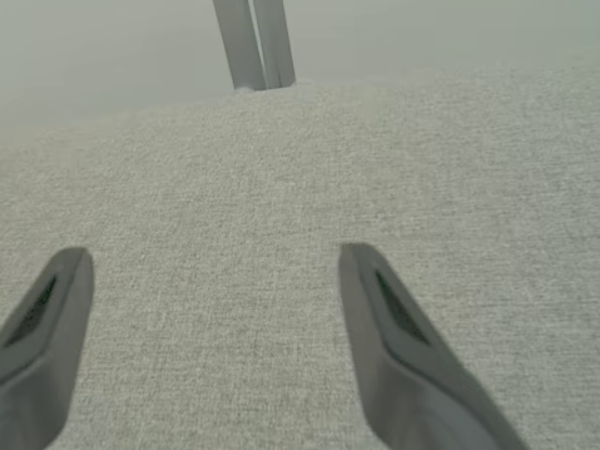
In camera coordinates, the point at (143, 262) has a depth of 26.4 cm.
The distance between the lens and the point at (434, 136) is 32.0 cm.
Of the point at (30, 69) and the point at (576, 300), the one nearer the lens is the point at (576, 300).
Of the point at (444, 219) and the point at (436, 419), the more remote from the camera is the point at (444, 219).
